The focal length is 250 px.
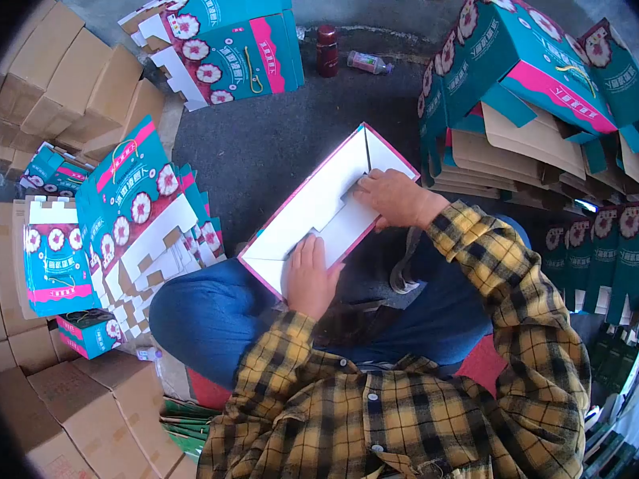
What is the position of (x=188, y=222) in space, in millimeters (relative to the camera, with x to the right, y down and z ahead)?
(-359, -47, 607)

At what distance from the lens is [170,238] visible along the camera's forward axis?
0.61 metres

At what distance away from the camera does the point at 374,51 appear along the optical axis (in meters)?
0.72

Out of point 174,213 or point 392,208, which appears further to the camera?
point 174,213

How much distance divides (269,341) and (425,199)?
0.30 m

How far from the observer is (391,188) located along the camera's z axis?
340 mm

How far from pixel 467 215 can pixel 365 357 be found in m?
0.31

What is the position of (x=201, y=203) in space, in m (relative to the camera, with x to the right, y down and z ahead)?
(-0.392, -0.118, 0.740)

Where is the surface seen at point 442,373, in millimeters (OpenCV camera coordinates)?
(225, 250, 366)

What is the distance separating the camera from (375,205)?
35.5cm

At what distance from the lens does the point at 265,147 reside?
2.586 ft

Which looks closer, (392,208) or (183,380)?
(392,208)

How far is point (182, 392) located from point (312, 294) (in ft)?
3.21

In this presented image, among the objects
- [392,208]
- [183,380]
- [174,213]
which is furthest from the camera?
[183,380]

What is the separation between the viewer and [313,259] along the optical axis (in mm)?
406

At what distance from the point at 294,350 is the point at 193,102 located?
3.138 feet

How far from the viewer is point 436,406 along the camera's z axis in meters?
0.20

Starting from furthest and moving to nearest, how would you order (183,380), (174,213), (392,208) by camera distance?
(183,380) → (174,213) → (392,208)

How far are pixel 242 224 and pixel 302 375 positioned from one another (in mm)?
544

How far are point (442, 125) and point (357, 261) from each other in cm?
46.4

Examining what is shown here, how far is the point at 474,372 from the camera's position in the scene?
664 millimetres

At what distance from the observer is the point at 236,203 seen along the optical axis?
0.79 m

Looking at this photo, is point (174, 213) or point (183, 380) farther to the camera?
point (183, 380)
